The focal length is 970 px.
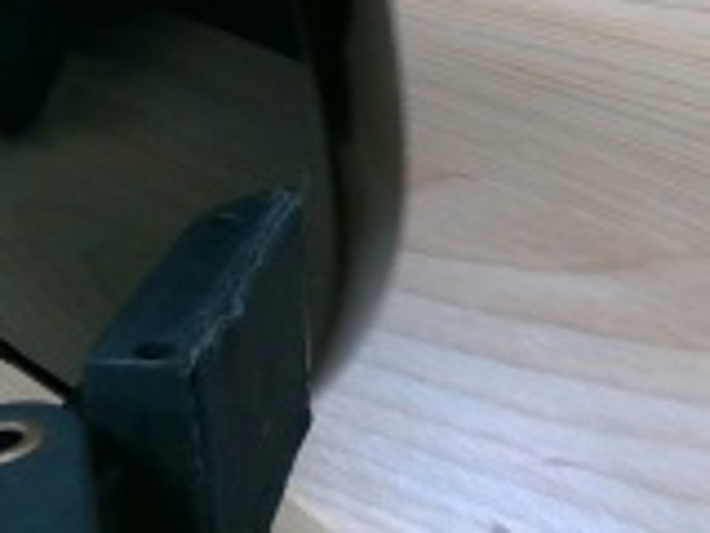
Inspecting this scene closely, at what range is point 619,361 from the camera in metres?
0.18

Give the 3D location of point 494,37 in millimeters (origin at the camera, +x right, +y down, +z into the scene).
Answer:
(38, -61, 252)

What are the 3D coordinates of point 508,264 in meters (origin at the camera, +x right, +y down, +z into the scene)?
(0.032, 0.000, 0.197)

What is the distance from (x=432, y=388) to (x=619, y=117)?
0.286 ft

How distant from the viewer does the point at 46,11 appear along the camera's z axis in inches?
5.16

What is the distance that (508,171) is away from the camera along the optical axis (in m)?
0.21

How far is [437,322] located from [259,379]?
0.343 ft

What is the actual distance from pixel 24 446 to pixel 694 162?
0.17m

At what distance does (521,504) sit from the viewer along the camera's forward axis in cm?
16.0

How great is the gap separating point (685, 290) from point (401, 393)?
0.06 metres

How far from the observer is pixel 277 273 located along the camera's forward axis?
92 mm

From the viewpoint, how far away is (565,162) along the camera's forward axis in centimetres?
21.5

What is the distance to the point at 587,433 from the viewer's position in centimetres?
16.7

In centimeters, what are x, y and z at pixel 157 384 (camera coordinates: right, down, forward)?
(-1.4, 0.9, 7.3)

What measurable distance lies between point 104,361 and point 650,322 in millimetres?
131

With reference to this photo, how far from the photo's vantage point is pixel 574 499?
159 mm

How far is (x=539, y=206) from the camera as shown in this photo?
0.678 ft

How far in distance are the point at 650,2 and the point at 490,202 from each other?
8.8cm
